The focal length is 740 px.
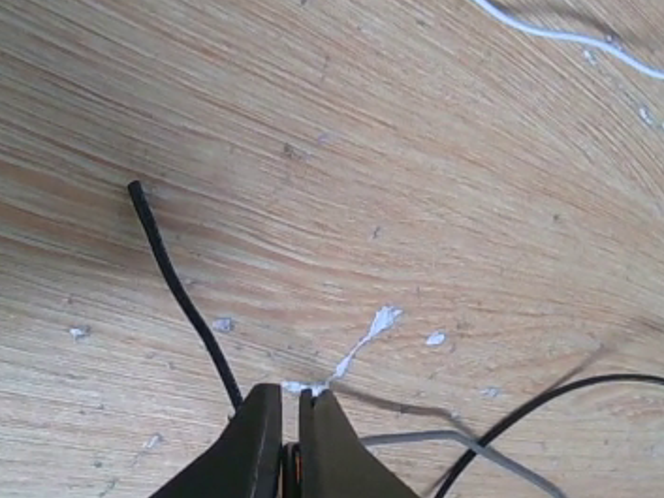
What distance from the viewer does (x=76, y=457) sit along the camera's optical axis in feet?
0.544

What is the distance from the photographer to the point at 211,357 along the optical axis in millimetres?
177

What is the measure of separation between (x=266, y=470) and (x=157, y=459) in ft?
0.299

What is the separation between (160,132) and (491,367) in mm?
142

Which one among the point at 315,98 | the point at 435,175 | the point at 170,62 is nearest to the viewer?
the point at 170,62

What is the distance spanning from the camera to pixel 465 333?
232 mm

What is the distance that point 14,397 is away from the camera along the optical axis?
15.3cm

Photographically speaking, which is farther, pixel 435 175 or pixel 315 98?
pixel 435 175

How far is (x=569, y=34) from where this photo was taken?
21.4 cm

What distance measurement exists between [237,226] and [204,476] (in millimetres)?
88

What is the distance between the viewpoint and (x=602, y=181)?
0.247m

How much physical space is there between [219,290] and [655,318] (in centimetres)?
19.6

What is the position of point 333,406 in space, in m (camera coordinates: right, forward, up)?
(0.000, 0.127, -0.028)

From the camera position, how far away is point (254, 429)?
0.113m

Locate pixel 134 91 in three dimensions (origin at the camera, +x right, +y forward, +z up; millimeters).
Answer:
(-40, 149, 31)

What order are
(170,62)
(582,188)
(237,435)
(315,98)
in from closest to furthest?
(237,435) → (170,62) → (315,98) → (582,188)

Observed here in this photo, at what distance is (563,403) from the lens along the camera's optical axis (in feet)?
0.911

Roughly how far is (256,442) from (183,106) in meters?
0.079

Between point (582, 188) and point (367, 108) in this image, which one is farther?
point (582, 188)

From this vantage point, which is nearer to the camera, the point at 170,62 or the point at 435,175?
the point at 170,62

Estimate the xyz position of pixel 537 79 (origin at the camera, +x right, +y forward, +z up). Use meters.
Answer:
(0.057, 0.215, 0.047)

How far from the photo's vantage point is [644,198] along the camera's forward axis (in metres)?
0.264

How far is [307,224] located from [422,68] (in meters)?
0.048
